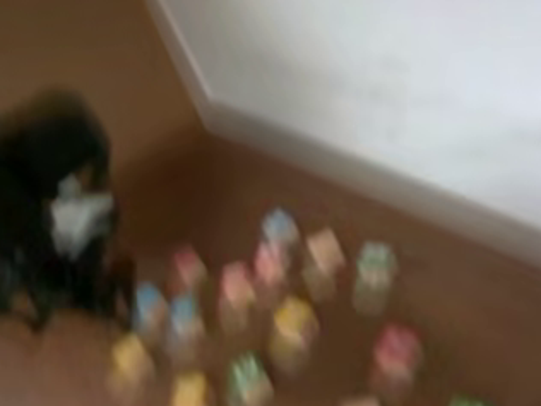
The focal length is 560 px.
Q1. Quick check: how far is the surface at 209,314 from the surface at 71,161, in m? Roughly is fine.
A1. The distance is about 0.31 m.

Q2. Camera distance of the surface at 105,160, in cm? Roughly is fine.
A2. Around 47 cm.

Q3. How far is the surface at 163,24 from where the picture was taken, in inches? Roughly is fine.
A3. 40 in or so.

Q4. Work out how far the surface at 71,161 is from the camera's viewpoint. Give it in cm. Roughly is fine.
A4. Estimated at 45 cm.

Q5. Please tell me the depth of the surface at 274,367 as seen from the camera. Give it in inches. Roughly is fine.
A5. That's 24 in.

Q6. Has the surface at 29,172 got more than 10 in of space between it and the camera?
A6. Yes

